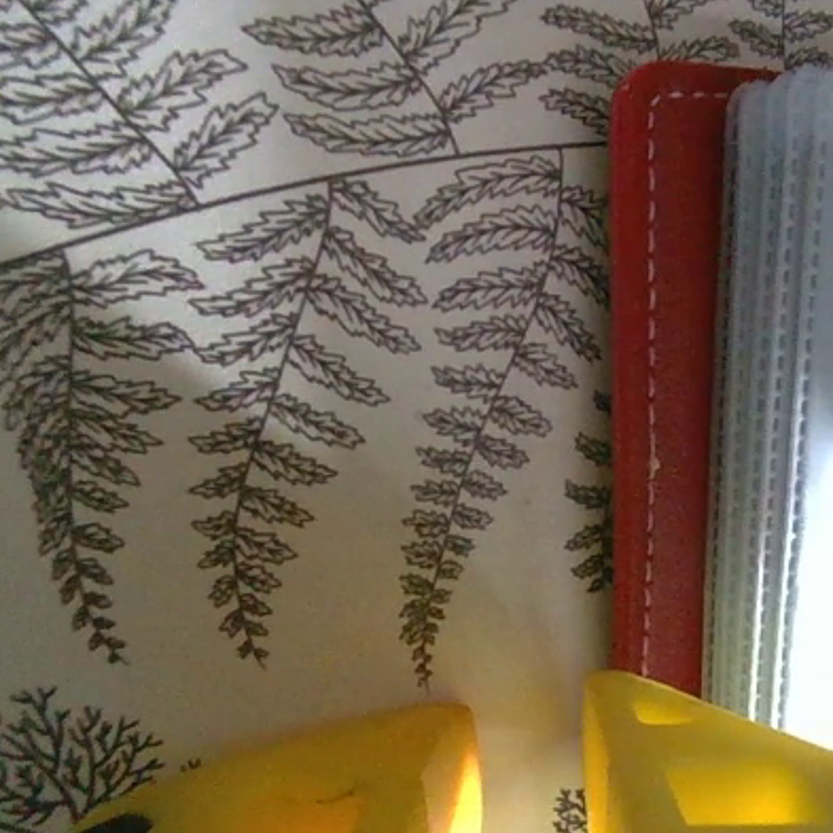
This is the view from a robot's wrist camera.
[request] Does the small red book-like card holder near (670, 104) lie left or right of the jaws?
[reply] right
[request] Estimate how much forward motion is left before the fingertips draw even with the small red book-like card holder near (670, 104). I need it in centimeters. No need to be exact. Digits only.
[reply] 2
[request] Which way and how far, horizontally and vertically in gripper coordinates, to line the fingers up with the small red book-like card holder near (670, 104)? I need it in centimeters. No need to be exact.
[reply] 2 right, 6 up
